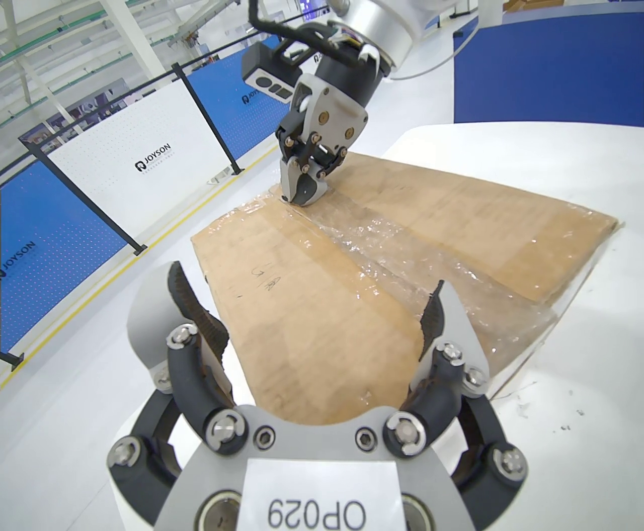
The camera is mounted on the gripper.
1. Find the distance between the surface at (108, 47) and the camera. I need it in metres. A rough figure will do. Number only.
3.3
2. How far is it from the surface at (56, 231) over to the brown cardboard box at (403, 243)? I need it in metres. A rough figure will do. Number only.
2.8
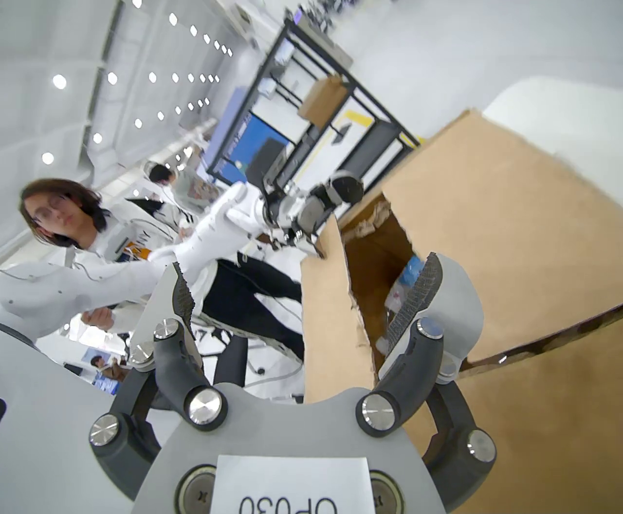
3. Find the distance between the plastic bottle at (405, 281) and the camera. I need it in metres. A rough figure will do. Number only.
0.3
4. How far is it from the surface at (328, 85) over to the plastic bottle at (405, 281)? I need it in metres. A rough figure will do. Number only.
1.1
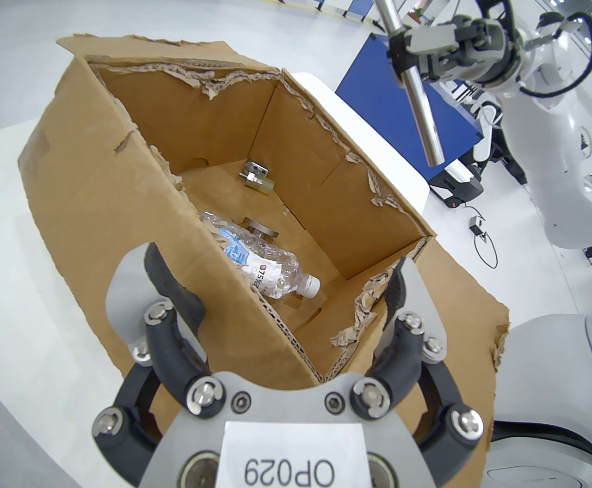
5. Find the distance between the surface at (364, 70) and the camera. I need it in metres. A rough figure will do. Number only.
0.9
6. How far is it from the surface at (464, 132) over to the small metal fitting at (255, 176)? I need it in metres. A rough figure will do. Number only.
1.0
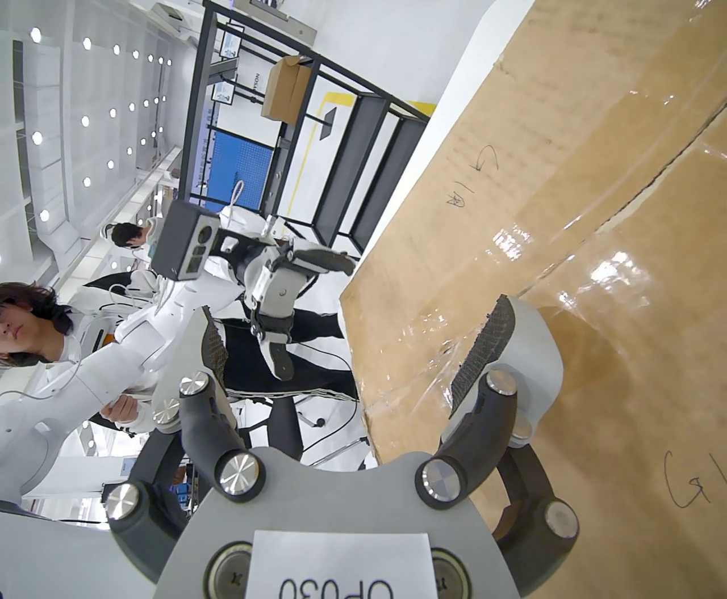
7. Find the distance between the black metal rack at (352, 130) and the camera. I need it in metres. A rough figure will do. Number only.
1.3
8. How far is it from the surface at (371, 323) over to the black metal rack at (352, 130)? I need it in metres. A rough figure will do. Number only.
1.4
